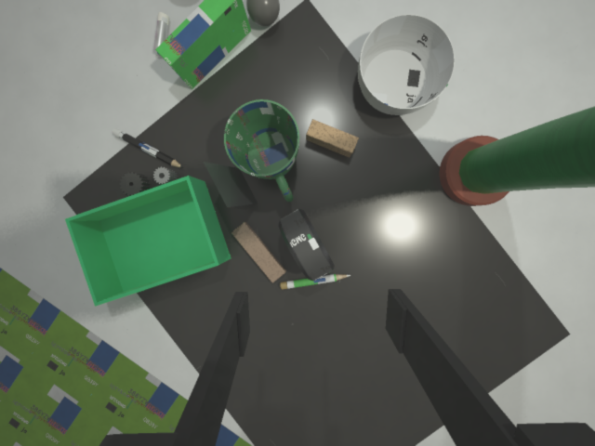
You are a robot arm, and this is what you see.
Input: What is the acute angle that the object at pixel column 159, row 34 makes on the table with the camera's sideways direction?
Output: 82°
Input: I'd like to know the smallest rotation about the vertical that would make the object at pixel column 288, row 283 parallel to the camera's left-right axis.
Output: 9°
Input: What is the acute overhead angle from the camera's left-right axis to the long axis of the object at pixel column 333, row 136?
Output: 23°
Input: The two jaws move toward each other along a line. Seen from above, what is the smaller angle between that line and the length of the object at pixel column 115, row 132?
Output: 29°
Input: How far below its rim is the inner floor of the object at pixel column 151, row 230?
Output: 4.7 cm
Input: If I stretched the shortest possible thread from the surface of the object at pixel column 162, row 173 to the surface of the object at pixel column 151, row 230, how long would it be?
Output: 0.9 cm
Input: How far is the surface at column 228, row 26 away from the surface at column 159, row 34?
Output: 10.3 cm
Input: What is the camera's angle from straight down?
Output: 2°
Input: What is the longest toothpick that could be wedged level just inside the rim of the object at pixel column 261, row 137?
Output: 7.9 cm
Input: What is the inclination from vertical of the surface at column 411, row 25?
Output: 6°
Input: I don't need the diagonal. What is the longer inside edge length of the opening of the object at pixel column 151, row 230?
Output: 15.5 cm
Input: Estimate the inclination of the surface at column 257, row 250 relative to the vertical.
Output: 90°
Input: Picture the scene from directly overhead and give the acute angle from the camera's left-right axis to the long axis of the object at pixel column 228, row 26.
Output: 43°
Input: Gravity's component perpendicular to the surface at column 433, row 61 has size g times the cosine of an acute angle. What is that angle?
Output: 66°
